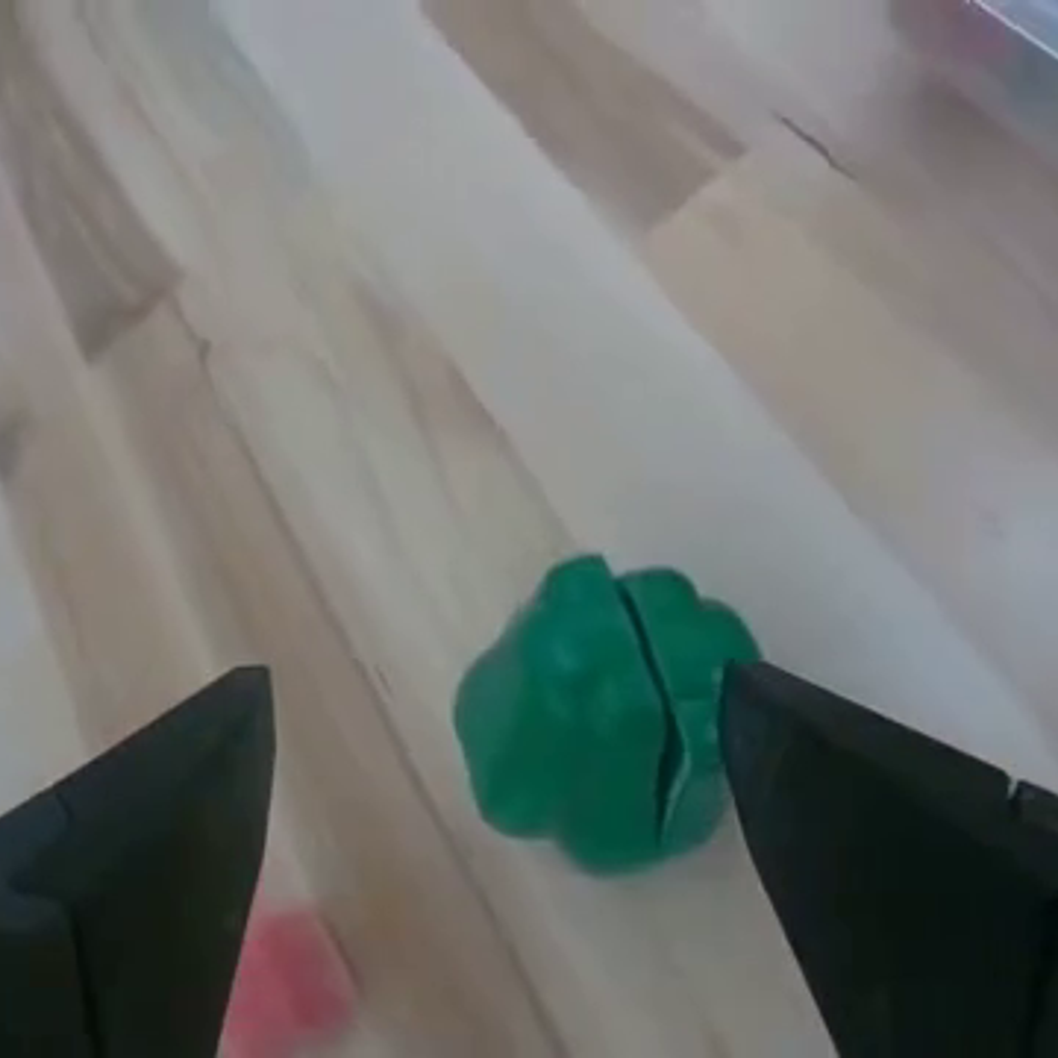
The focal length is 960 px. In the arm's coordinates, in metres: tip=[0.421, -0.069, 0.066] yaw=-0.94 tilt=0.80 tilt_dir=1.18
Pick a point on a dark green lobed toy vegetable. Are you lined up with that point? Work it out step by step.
Dark green lobed toy vegetable: pixel (609, 715)
Where the gripper would land if lowered straight down: (576, 721)
Error right in the picture ≈ 0.005 m
Error up in the picture ≈ 0.000 m
Picture right, in the arm's axes = (cos(yaw), sin(yaw)) = (cos(-0.94), sin(-0.94)) = (0.590, -0.808)
Picture up, in the arm's axes = (-sin(yaw), cos(yaw)) = (0.808, 0.590)
Move = error right * picture right + error up * picture up = 0.005 * (0.590, -0.808) + 0.000 * (0.808, 0.590) = (0.003, -0.004) m
Goal = tip + move = (0.421, -0.069) + (0.003, -0.004) = (0.424, -0.073) m
Length of the move = sqrt(0.003^2 + (-0.004)^2) = 0.005 m
Lined up (within 0.02 m)? 0.005 < 0.02, so yes
